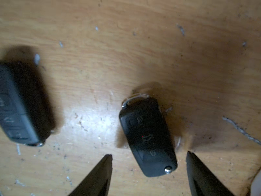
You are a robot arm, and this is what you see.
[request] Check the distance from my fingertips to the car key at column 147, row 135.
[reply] 2.7cm
